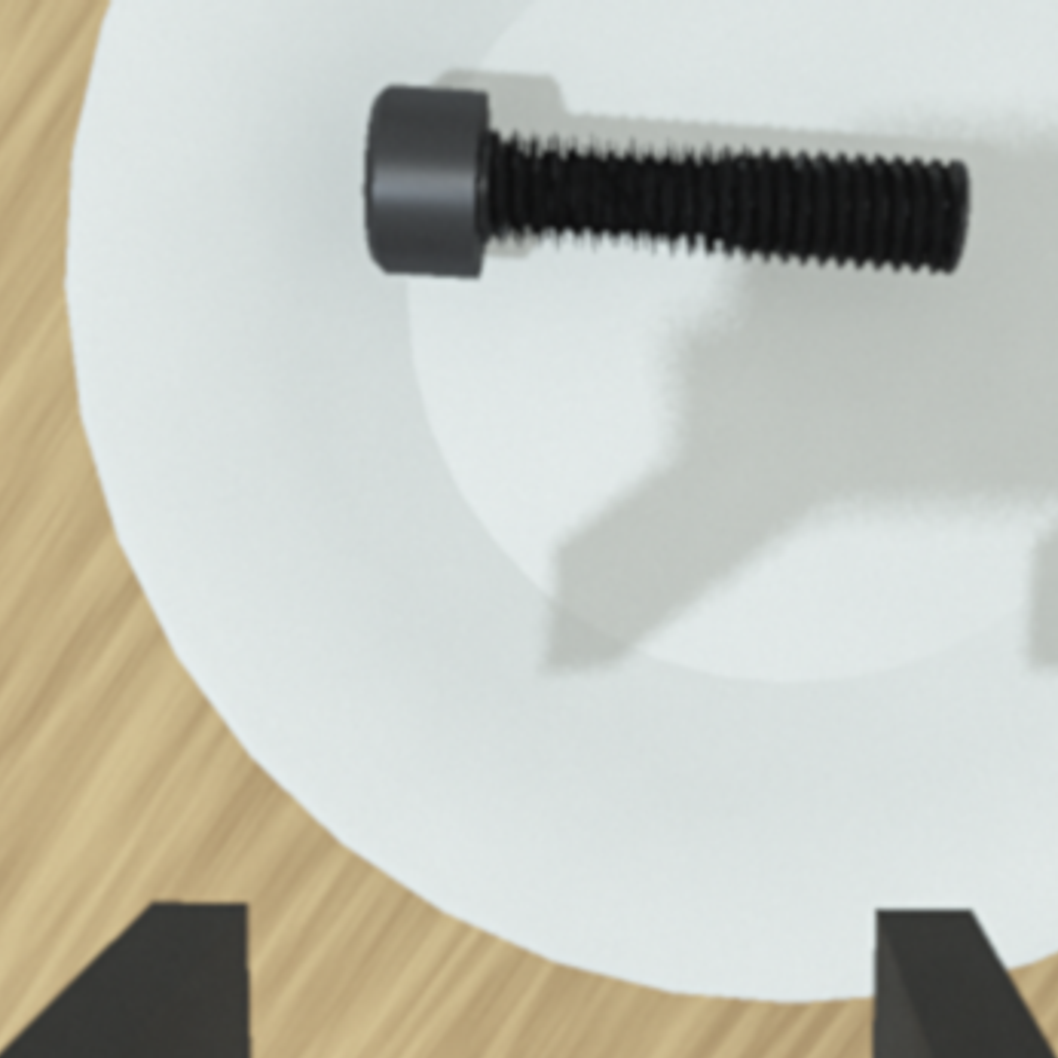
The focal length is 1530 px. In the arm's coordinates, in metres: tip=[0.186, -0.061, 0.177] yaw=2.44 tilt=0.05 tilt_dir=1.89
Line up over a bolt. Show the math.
Bolt: pixel (726, 203)
Where the gripper would land: (578, 759)
Offset right in the picture ≈ 0.020 m
Offset up in the picture ≈ 0.078 m
Picture right, in the arm's axes = (cos(yaw), sin(yaw)) = (cos(2.44), sin(2.44)) = (-0.764, 0.645)
Picture up, in the arm's axes = (-sin(yaw), cos(yaw)) = (-0.645, -0.764)
Move = offset right × picture right + offset up × picture up = 0.020 × (-0.764, 0.645) + 0.078 × (-0.645, -0.764) = (-0.066, -0.047) m
Target = tip + move = (0.186, -0.061) + (-0.066, -0.047) = (0.120, -0.108) m
Length of the move = √((-0.066)² + (-0.047)²) = 0.081 m
Lined up already (within 0.02 m)? 0.081 ≥ 0.02, so no
